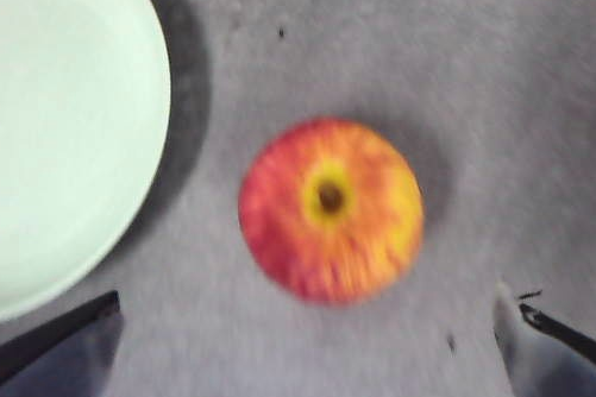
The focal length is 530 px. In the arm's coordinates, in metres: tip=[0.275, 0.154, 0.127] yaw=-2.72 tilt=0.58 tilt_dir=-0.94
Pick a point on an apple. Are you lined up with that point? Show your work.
Apple: at (331, 209)
Going straight down, the gripper lands at: (335, 309)
Gap right in the image: about -0.001 m
Gap up in the image: about 0.035 m
Image right, in the arm's axes = (cos(yaw), sin(yaw)) = (cos(-2.72), sin(-2.72)) = (-0.912, -0.409)
Image up, in the arm's axes = (-sin(yaw), cos(yaw)) = (0.409, -0.912)
Move = gap right * image right + gap up * image up = -0.001 * (-0.912, -0.409) + 0.035 * (0.409, -0.912) = (0.015, -0.032) m
New position = tip + move = (0.275, 0.154) + (0.015, -0.032) = (0.290, 0.122) m
Distance to move = sqrt(0.015^2 + (-0.032)^2) = 0.035 m
Lined up (within 0.02 m)? 0.035 >= 0.02, so no
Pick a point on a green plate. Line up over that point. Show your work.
Green plate: at (32, 123)
Going straight down, the gripper lands at: (335, 309)
Gap right in the image: about -0.161 m
Gap up in the image: about 0.093 m
Image right, in the arm's axes = (cos(yaw), sin(yaw)) = (cos(-2.72), sin(-2.72)) = (-0.912, -0.409)
Image up, in the arm's axes = (-sin(yaw), cos(yaw)) = (0.409, -0.912)
Move = gap right * image right + gap up * image up = -0.161 * (-0.912, -0.409) + 0.093 * (0.409, -0.912) = (0.185, -0.019) m
New position = tip + move = (0.275, 0.154) + (0.185, -0.019) = (0.460, 0.135) m
Distance to move = sqrt(0.185^2 + (-0.019)^2) = 0.186 m
Lined up to begin with (within 0.02 m)? 0.186 >= 0.02, so no
